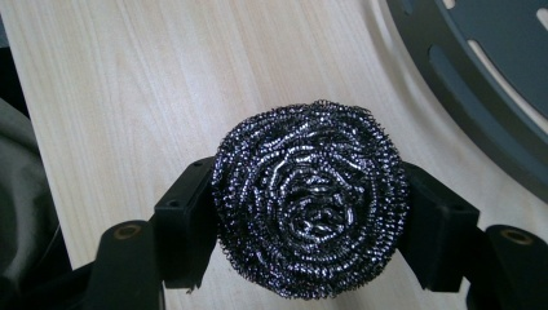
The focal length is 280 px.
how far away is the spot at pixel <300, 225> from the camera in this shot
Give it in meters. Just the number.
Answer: 0.063
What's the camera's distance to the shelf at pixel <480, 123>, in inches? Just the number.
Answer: 5.5
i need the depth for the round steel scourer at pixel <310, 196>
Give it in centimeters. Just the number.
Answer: 6.1
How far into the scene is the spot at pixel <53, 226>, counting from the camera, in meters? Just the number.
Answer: 0.263
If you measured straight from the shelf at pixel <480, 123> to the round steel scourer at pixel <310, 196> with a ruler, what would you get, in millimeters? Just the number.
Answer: 126
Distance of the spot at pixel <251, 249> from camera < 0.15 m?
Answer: yes
